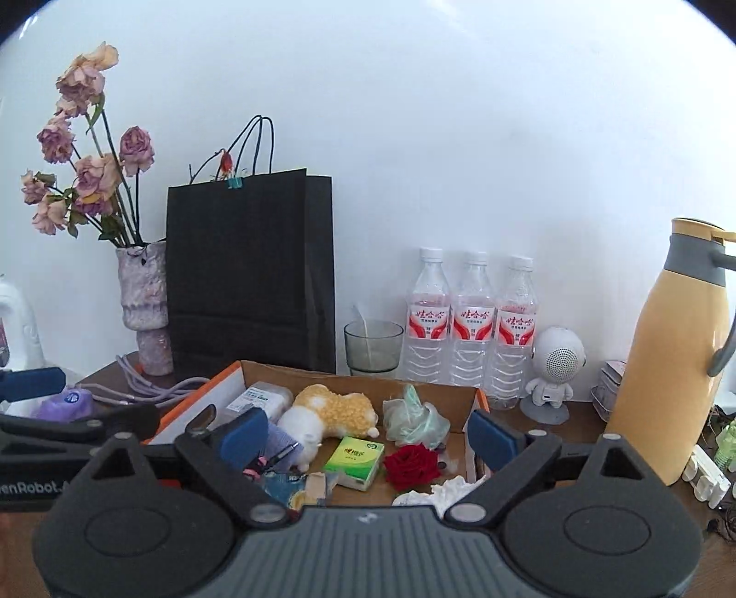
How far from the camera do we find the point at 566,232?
42.7 centimetres

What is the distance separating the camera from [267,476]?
11.94 inches

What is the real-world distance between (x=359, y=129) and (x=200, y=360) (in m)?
0.425

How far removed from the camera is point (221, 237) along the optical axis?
427mm

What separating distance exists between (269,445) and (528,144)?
1.689 feet

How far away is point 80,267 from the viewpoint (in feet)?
2.097

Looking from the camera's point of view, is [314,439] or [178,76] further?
[178,76]

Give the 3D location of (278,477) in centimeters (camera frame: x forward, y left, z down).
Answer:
(30.7, 8.9, 14.4)

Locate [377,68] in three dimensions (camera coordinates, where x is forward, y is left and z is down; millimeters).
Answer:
(404, -12, -395)

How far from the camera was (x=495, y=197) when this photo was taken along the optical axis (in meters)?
0.435

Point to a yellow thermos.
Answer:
[677,367]

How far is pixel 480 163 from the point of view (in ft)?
1.393

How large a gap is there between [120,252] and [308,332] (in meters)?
0.367

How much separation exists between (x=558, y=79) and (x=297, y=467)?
25.18 inches

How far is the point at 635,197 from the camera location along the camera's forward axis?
38.1cm

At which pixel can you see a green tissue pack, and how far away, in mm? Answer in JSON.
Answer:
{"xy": [354, 455], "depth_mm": 350}

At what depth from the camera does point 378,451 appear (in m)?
0.359

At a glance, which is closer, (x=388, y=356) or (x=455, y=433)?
(x=455, y=433)

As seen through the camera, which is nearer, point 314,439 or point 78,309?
point 314,439
